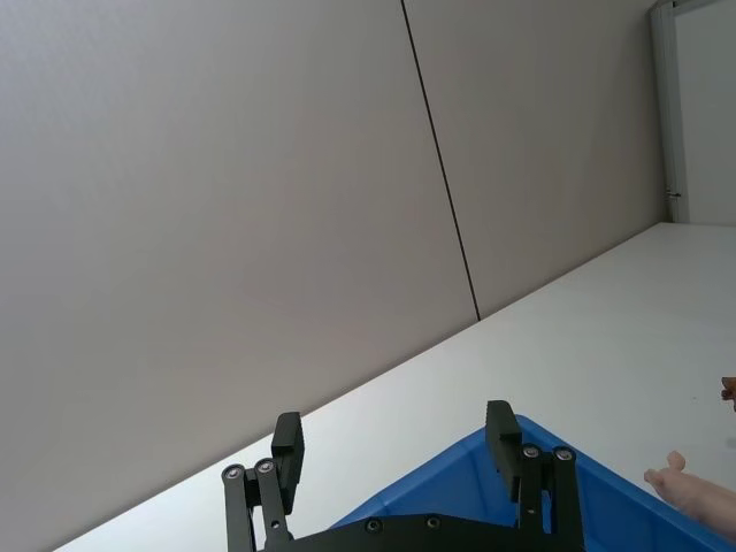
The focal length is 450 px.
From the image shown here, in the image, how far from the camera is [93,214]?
435mm

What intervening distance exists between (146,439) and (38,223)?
24.6cm

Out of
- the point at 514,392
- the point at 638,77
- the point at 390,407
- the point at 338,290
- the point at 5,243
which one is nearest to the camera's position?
the point at 5,243

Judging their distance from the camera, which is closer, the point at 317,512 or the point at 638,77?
the point at 317,512

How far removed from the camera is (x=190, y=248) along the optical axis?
477 millimetres

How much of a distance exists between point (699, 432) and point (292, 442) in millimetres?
372

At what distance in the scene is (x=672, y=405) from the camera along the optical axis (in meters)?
0.406

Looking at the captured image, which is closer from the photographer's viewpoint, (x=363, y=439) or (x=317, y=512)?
(x=317, y=512)

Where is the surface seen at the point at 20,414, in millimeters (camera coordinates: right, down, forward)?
(-334, 139, 428)

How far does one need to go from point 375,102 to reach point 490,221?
0.236m

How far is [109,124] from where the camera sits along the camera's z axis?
0.430 m

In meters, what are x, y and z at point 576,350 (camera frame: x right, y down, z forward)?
(0.241, 0.094, 0.526)

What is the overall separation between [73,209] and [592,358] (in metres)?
0.557

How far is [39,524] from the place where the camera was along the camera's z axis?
45.0cm

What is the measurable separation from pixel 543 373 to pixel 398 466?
7.63 inches

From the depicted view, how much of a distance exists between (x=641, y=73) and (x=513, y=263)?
38.7 centimetres

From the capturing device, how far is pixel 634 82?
2.382 feet

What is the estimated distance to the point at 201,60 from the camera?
0.456m

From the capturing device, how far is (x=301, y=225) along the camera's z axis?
528 millimetres

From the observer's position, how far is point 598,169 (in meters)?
0.724

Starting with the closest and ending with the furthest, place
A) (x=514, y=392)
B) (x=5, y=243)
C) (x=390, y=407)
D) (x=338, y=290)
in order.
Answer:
(x=5, y=243) → (x=514, y=392) → (x=390, y=407) → (x=338, y=290)

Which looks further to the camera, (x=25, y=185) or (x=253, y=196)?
(x=253, y=196)

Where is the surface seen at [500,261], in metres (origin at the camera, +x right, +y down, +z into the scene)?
(0.193, -0.011, 0.669)
